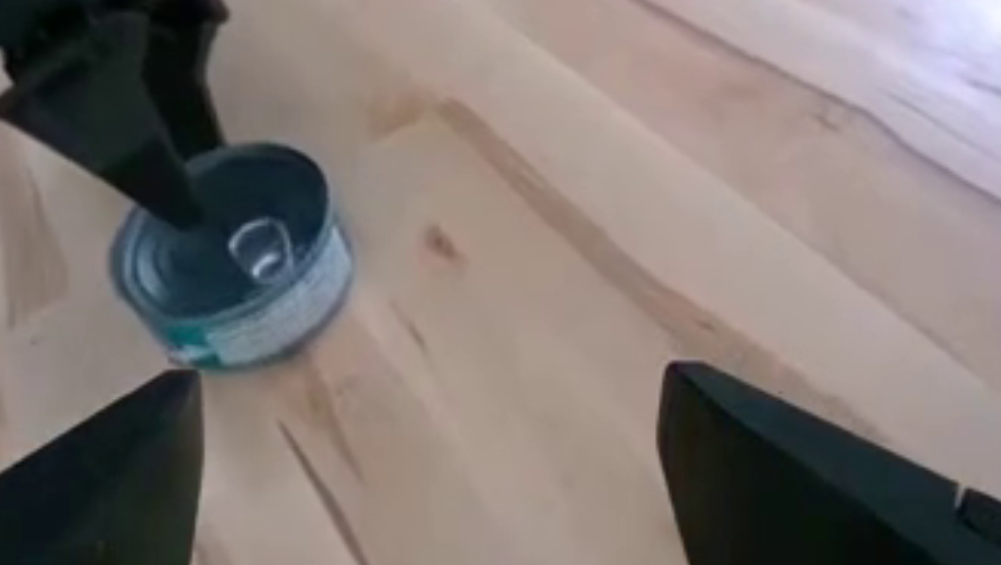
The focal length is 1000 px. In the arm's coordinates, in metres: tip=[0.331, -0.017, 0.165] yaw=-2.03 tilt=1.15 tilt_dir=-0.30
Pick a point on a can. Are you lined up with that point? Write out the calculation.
Can: pixel (236, 285)
Spot straight below the gripper: below the image
Error right in the image ≈ -0.107 m
Error up in the image ≈ 0.174 m
Image right, in the arm's axes = (cos(yaw), sin(yaw)) = (cos(-2.03), sin(-2.03)) = (-0.443, -0.896)
Image up, in the arm's axes = (-sin(yaw), cos(yaw)) = (0.896, -0.443)
Move = error right × image right + error up × image up = -0.107 × (-0.443, -0.896) + 0.174 × (0.896, -0.443) = (0.203, 0.019) m
Goal = tip + move = (0.331, -0.017) + (0.203, 0.019) = (0.534, 0.002) m
Distance to move = √(0.203² + 0.019²) = 0.204 m
Lined up (within 0.02 m)? 0.204 ≥ 0.02, so no
